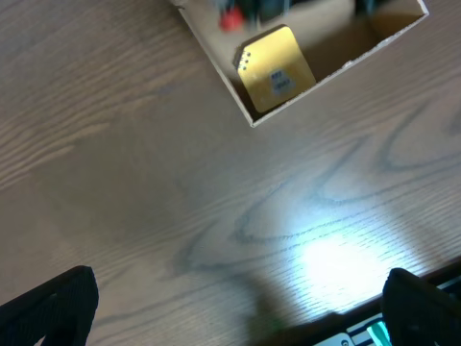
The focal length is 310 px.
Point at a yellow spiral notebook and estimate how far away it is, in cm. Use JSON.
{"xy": [274, 68], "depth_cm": 38.2}
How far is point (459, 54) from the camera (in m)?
0.373
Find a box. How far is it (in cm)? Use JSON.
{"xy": [340, 37], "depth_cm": 38.1}
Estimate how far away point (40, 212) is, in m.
0.442
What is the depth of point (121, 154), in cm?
42.2
